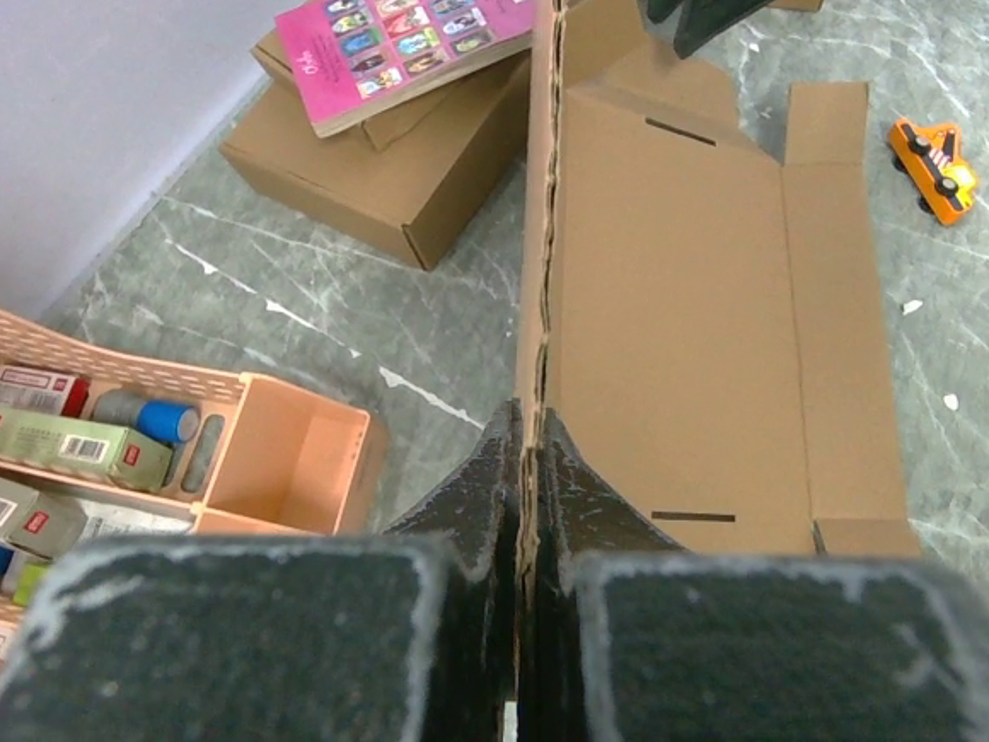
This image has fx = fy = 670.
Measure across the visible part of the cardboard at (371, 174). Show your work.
Real size ≈ 21.8 cm
Endpoints: (254, 188), (515, 157)
Size in the image = sqrt((515 - 254)^2 + (188 - 157)^2) = 263 px
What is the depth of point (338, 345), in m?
0.507
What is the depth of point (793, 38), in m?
0.574
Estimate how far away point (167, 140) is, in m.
0.595
